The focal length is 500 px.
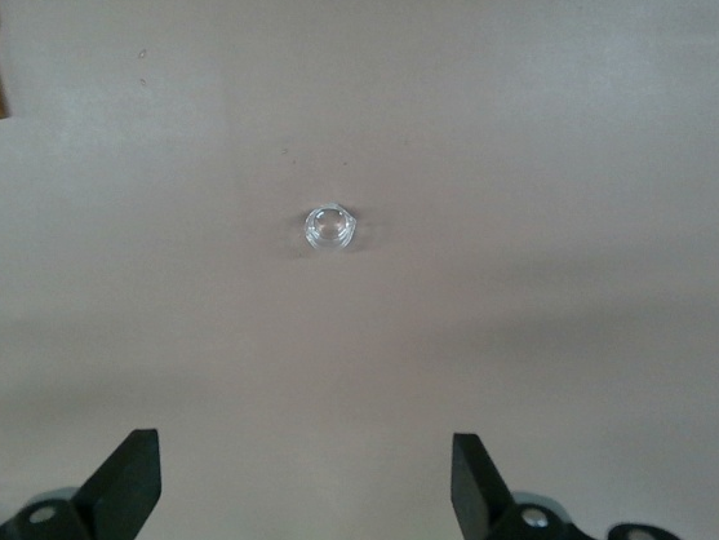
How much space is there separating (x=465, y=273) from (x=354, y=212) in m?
0.145

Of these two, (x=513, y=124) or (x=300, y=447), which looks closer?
(x=513, y=124)

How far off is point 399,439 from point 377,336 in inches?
5.39

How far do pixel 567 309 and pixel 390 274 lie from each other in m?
0.213

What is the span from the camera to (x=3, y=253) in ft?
1.813

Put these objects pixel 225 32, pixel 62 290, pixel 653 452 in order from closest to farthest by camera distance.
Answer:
pixel 225 32 < pixel 62 290 < pixel 653 452

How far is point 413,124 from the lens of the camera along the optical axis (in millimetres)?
542

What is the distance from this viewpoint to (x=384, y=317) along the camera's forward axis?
0.585 m

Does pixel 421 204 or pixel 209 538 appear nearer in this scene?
pixel 421 204

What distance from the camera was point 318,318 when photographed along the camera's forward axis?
0.583 metres

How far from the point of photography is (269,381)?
1.959 ft

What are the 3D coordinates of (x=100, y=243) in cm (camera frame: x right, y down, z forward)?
(-29.4, -3.0, 55.5)

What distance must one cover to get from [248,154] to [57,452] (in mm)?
440

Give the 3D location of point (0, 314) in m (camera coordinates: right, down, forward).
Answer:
(-0.420, 0.052, 0.567)

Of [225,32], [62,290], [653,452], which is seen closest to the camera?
[225,32]

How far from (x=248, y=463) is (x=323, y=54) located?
48.8cm

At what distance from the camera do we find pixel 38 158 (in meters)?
0.532

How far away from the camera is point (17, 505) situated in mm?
619

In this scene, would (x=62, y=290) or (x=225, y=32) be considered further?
(x=62, y=290)

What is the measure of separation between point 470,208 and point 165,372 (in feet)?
1.328

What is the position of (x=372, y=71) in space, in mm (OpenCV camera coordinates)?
(14, -211, 528)

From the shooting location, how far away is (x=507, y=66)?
0.533 m

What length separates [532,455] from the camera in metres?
0.630
